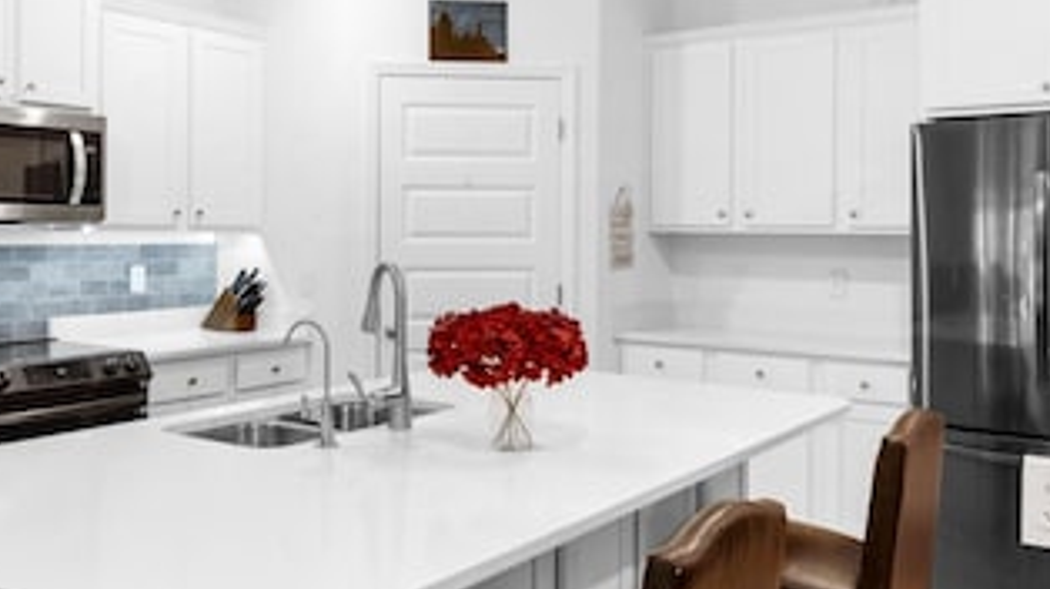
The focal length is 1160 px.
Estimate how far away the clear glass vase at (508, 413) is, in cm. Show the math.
Edges: (509, 383), (514, 451)
True size ≈ 14.5 cm
Size in pixels = √((514 - 509)² + (451 - 383)²) = 68 px
Depth = focal length · true size / size in pixels = 1160 · 14.5 / 68 = 247.4 cm
